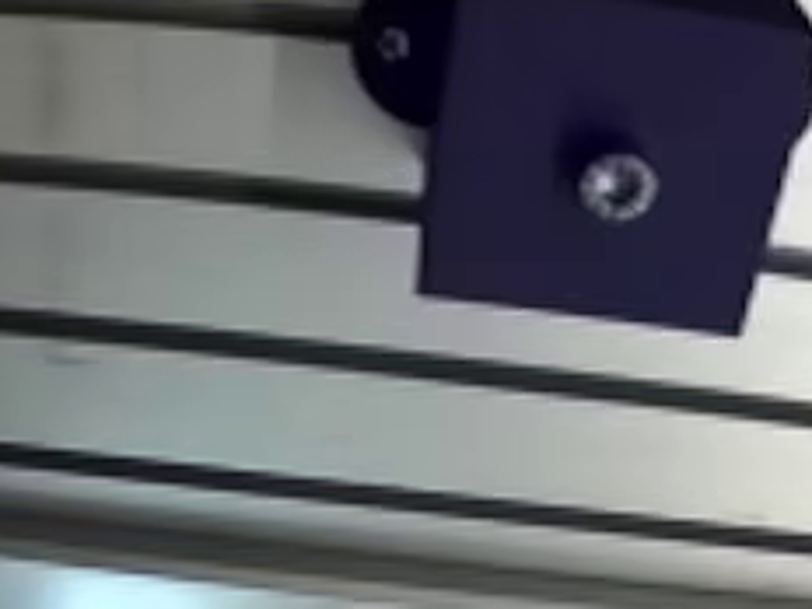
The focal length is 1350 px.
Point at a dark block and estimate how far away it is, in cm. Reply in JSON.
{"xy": [635, 40], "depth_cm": 25.8}
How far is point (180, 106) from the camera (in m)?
0.337
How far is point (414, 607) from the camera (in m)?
0.431
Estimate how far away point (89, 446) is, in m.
0.404
